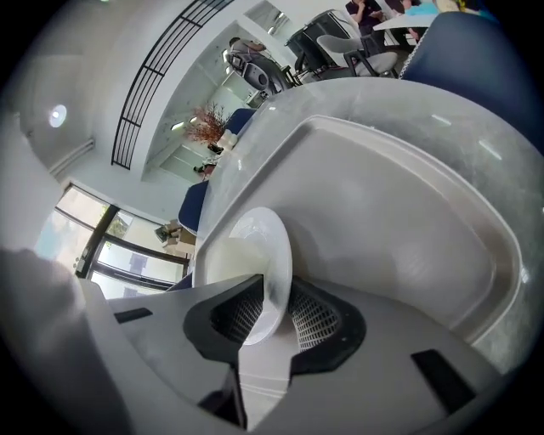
The point at (391, 216) — depth in inches? Round it. Don't use digits.
=> three inches
The point at (275, 129) is how far from the camera in inches? Round it. Don't use digits.
=> twelve inches
Looking at this photo, what's the depth of the point at (316, 271) in inches? Round it. Don't use digits.
=> four inches
Camera distance of the point at (172, 134) in inches? Round it. Don't use digits.
=> one hundred forty-three inches
depth of the point at (198, 188)
Report lengths in inches. Round it. Don't use digits.
=> twenty-seven inches
Depth estimate for the point at (217, 121), please. Report lengths in inches. Round it. Don't use digits.
=> eighteen inches
What distance is the point at (165, 173) from the camera at in inches? Round it. Don't use digits.
=> one hundred fifty-four inches
